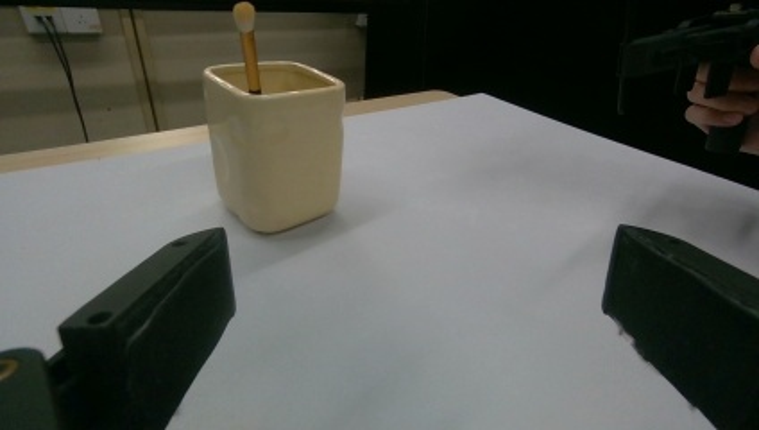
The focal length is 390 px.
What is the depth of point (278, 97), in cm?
24.3
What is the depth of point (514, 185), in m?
0.418
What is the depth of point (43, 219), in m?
0.291
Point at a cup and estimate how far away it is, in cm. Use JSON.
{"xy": [272, 142], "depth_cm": 25.5}
